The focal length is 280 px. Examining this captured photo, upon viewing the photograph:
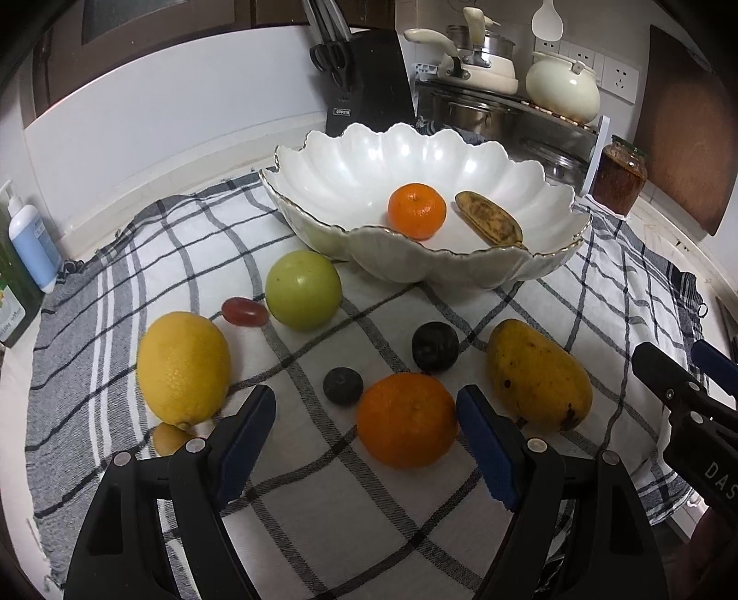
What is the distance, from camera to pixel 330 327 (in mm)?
181

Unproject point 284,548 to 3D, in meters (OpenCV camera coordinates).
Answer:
(-0.038, 0.109, 0.095)

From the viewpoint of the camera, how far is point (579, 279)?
0.724 feet

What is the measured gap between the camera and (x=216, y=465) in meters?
0.063

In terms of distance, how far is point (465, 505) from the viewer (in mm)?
109

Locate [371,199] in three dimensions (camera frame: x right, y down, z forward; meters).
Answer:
(0.007, -0.121, 0.284)

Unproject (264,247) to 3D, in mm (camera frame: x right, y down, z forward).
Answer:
(-91, -59, 240)

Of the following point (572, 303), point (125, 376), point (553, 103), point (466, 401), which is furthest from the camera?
point (553, 103)

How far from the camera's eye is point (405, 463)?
0.356 ft

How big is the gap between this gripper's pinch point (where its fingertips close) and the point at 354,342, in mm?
47

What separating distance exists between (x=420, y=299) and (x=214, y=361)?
0.456 feet

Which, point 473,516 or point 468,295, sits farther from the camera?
point 468,295

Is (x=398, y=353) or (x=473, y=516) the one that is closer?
(x=473, y=516)

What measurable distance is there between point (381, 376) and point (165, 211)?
355 millimetres

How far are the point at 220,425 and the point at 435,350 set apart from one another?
11.2 cm

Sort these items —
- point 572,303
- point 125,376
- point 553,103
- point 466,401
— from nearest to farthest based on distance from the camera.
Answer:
point 466,401
point 125,376
point 572,303
point 553,103

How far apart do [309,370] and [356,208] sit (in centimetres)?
17.7

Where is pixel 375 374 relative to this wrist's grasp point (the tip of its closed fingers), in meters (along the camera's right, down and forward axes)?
(0.006, 0.000, 0.028)

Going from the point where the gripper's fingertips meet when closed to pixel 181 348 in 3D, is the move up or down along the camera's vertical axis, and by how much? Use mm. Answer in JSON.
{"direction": "up", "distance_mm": 19}

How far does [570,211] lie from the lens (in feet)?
0.629

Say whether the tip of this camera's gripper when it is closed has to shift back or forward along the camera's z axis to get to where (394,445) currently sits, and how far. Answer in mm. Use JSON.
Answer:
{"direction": "back", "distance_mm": 24}

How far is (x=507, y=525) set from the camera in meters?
0.099

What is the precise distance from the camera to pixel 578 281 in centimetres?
21.7

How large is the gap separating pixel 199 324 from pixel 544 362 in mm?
178

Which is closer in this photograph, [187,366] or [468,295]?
[187,366]

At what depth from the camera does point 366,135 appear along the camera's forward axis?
0.297m

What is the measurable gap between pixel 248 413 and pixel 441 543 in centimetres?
10.6
